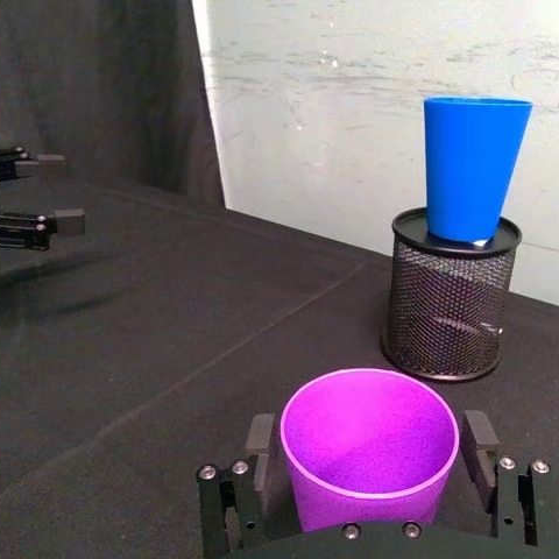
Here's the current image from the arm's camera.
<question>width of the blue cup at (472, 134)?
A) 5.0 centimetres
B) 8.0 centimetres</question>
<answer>A</answer>
